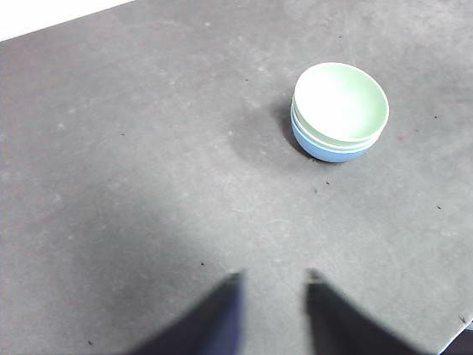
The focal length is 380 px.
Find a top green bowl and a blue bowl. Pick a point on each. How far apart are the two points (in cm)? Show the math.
Top green bowl: at (340, 102), depth ≈ 59.2 cm
Blue bowl: at (317, 150), depth ≈ 56.3 cm
Difference in the image plane ≈ 8.7 cm
Depth difference = 59.2 - 56.3 = 2.9 cm
Distance = √(difference in the image plane² + depth difference²) = √(8.7² + 2.9²) = 9.2 cm
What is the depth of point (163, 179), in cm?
54.1
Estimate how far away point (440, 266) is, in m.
0.519
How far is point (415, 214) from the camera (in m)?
0.560
